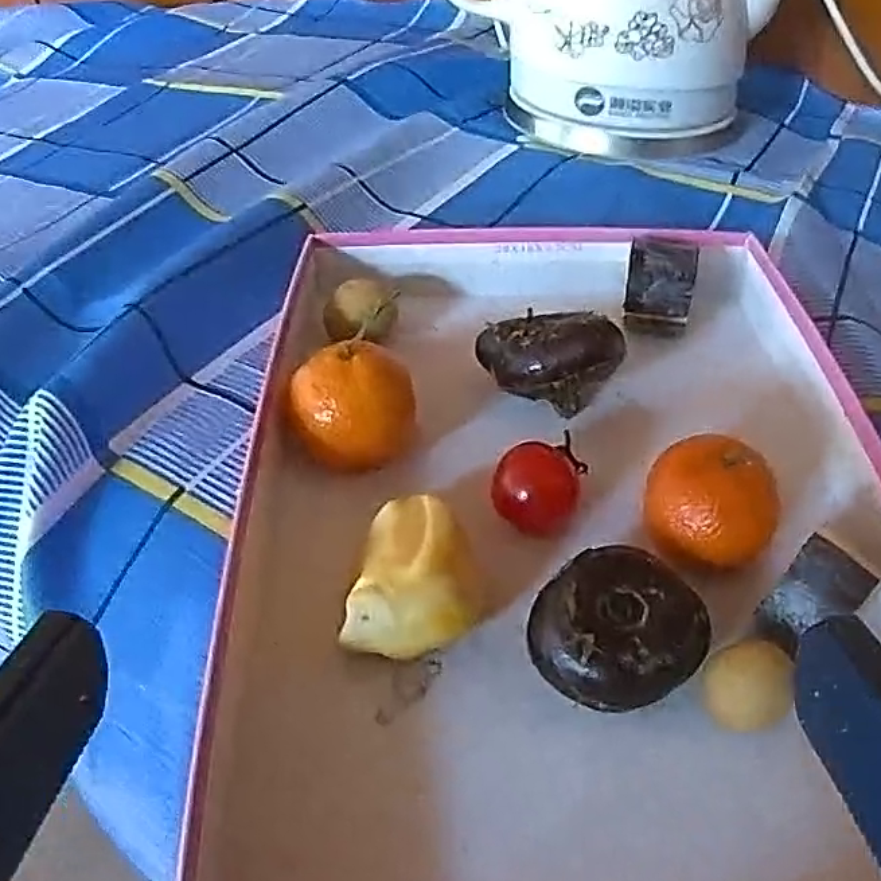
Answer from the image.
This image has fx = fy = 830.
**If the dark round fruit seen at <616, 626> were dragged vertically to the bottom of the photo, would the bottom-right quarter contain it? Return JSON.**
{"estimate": "yes"}

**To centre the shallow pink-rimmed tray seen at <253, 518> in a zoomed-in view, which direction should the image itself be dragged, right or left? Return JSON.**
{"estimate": "right"}

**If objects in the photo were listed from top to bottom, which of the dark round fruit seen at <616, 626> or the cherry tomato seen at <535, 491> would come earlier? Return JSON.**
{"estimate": "the cherry tomato"}

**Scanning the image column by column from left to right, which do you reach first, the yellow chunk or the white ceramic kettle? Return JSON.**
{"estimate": "the yellow chunk"}

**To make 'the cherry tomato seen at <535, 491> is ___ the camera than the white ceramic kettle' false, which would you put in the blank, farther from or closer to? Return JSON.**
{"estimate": "farther from"}

